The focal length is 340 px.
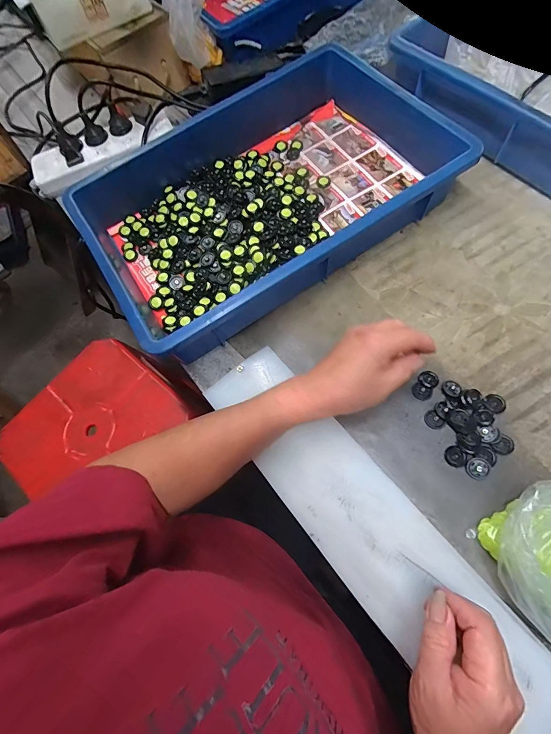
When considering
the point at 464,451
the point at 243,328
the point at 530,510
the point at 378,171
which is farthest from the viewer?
the point at 378,171

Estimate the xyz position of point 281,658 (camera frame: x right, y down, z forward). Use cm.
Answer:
(0.4, 18.5, 21.5)

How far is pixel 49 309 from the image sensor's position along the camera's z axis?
3.986 feet

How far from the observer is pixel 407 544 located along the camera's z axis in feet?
0.998

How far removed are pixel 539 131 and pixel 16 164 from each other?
0.940 meters

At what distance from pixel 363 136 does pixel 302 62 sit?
126mm

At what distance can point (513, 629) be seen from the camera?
0.271m

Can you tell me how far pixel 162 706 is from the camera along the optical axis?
0.515 feet

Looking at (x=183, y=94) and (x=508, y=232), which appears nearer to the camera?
(x=508, y=232)

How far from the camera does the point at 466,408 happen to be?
13.55 inches

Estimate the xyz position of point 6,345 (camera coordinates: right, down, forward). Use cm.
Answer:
(-94.2, -7.5, 118.9)

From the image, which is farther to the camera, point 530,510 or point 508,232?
point 508,232

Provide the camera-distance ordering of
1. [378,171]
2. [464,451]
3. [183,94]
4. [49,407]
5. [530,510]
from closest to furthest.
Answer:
[530,510] → [464,451] → [378,171] → [183,94] → [49,407]

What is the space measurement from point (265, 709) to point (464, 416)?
11.25 inches

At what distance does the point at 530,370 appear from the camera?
0.355 m

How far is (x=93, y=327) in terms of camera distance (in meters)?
1.238

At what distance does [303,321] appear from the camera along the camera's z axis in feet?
1.328

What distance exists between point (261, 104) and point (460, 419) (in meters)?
0.488

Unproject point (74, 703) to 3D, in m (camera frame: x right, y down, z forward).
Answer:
(-0.083, 0.139, 0.140)

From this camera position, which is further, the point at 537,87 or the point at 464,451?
the point at 537,87

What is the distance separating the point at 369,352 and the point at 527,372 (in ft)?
0.670

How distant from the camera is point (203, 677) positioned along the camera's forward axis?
179mm

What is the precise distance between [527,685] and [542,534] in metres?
0.114
